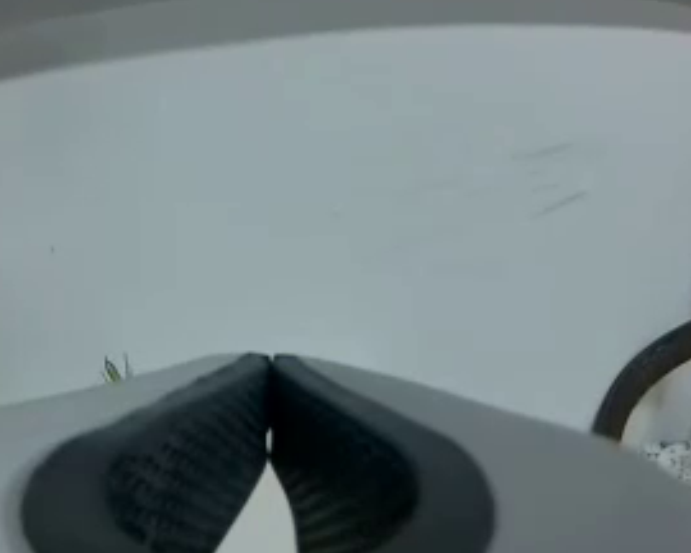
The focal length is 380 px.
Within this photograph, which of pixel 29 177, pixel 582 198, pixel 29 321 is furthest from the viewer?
pixel 582 198

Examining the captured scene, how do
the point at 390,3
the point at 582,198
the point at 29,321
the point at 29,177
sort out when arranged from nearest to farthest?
the point at 29,177 < the point at 29,321 < the point at 390,3 < the point at 582,198

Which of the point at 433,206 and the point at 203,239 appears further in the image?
the point at 433,206

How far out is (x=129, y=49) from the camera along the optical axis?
46.6 centimetres

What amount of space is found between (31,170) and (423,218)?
64.1cm

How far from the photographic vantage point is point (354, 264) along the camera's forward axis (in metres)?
0.63

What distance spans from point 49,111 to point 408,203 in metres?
0.60

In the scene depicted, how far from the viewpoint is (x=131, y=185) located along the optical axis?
50.7cm

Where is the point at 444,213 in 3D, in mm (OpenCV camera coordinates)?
(171, -103, 667)

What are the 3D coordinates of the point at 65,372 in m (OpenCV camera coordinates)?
(-0.422, 0.175, 0.523)

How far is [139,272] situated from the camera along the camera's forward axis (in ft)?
1.75

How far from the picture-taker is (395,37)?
0.59 metres

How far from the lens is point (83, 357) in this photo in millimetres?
528

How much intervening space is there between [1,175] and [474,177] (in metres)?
0.80

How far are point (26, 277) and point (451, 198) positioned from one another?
0.71m

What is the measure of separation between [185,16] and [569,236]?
2.741ft

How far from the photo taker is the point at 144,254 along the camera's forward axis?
0.53 meters

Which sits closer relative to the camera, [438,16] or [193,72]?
[193,72]

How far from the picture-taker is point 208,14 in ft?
1.62

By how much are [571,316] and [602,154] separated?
350 millimetres

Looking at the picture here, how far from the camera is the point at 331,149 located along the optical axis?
59.0 cm

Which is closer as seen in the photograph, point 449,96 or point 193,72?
point 193,72

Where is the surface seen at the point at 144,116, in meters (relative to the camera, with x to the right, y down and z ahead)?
(-0.302, -0.231, 0.494)
